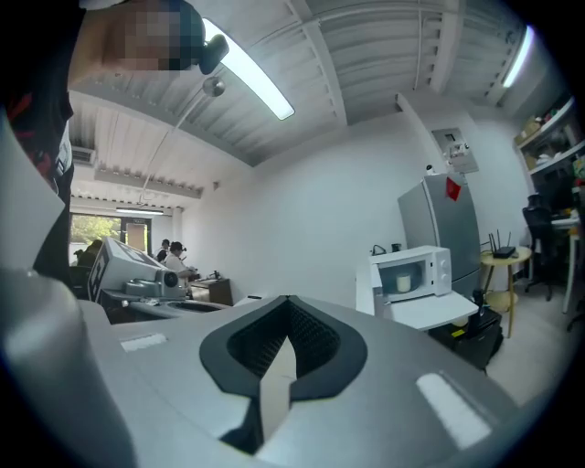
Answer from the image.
Input: From the camera's viewpoint, is the cup located at 402,285 closer in than the surface at 419,244? (yes/no)
Output: yes
Input: how far is it the cup located at 402,285 to the surface at 199,220
Output: 3.8 m or so.
Input: How far is the surface at 260,272 from the surface at 337,290?
Output: Approximately 1.2 m.
Input: I need to know: is the surface at 337,290 over 0.9 m from the camera? (yes/no)
Output: yes
Input: How far apart, point to point, are the surface at 366,186 and the surface at 419,244?
Output: approx 0.9 m
Input: Camera distance of the surface at 199,220?
Output: Close to 3.1 m.
Input: I'd like the distance from the camera to the surface at 224,129.
Output: It's about 1.6 m away.
